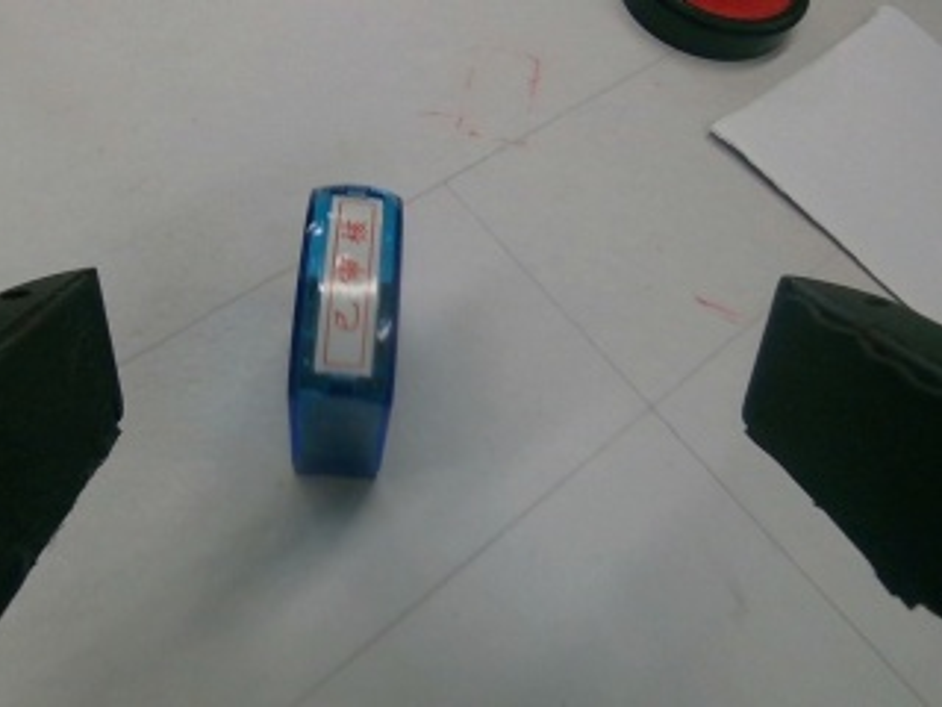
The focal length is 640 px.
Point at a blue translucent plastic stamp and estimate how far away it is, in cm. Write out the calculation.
Location: (342, 357)
Edge pixels: (292, 327), (395, 333)
Size in the image = sqrt((395 - 292)^2 + (333 - 327)^2) = 103 px
Physical size ≈ 1.8 cm
Depth = focal length * physical size / size in the image = 640 * 1.8 / 103 = 11.2 cm
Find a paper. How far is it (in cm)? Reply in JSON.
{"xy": [875, 136], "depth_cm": 22.7}
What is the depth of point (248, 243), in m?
0.186
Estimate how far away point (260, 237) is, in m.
0.188
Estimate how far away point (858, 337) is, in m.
0.071
